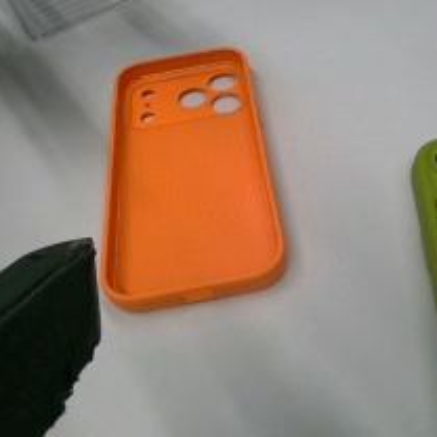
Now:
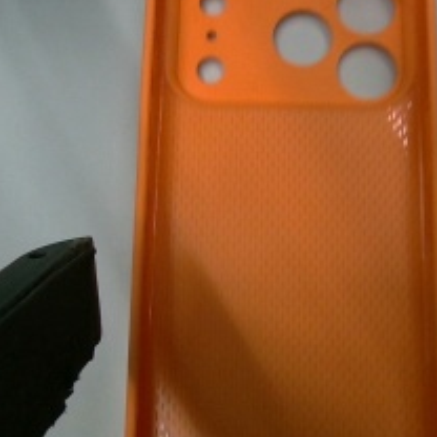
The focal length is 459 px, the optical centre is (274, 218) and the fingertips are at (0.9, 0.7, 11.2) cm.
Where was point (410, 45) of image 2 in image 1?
[244, 88]
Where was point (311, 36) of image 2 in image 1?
[198, 97]
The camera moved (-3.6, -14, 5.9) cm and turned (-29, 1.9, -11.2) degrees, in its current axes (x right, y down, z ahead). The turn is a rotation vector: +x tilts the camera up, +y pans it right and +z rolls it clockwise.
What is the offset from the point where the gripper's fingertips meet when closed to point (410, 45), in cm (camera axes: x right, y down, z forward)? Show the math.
Match in image 1: (244, 88)
Lens distortion: small
Without the rotation = (244, 88) rotated by (29, -1.9, 11.2) degrees = (279, -244)
Shift in y = -244 − 45 = -289 px
Pixels from centre = -244 − 218 = -462 px
Depth = (focal length × move down − pixels from centre × move ahead) ÷ shift = (459 × (-14) − (-462) × 5.9) ÷ (-289) = (-6426 − (-2725.8)) ÷ (-289) = -3700.2 ÷ (-289) = 12.8 cm
Right of the camera = (x − centre x) × depth ÷ focal length = (410 − 274) × 12.8 ÷ 459 = 3.8 cm
Down from the camera = (y − centre y) × depth ÷ focal length = (45 − 218) × 12.8 ÷ 459 = -4.8 cm
From the fingertips = (right, down, depth) − fingertips = (3.8, -4.8, 12.8) − (0.9, 0.7, 11.2) = (2.9, -5.5, 1.6) cm
Would the fingertips close on that exact spot? no
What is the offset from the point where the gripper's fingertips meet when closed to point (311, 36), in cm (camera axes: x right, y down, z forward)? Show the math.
Match in image 1: (198, 97)
Lens distortion: small
Without the rotation = (198, 97) rotated by (29, -1.9, 11.2) degrees = (215, -244)
Shift in y = -244 − 36 = -280 px
Pixels from centre = -244 − 218 = -462 px
Depth = (focal length × move down − pixels from centre × move ahead) ÷ shift = (459 × (-14) − (-462) × 5.9) ÷ (-280) = (-6426 − (-2725.8)) ÷ (-280) = -3700.2 ÷ (-280) = 13.2 cm
Right of the camera = (x − centre x) × depth ÷ focal length = (311 − 274) × 13.2 ÷ 459 = 1.1 cm
Down from the camera = (y − centre y) × depth ÷ focal length = (36 − 218) × 13.2 ÷ 459 = -5.2 cm
From the fingertips = (right, down, depth) − fingertips = (1.1, -5.2, 13.2) − (0.9, 0.7, 11.2) = (0.2, -5.9, 2.0) cm
Would the fingertips close on that exact spot? no
